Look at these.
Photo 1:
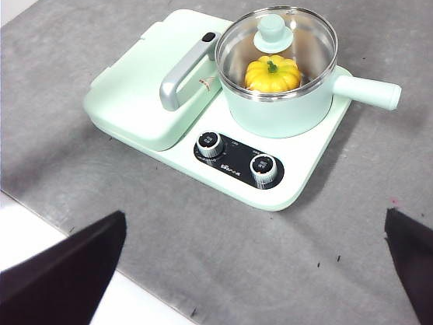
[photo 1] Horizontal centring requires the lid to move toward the left.
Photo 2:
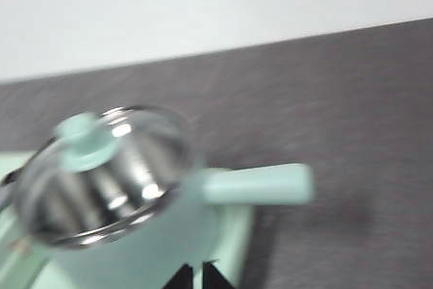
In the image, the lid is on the left.
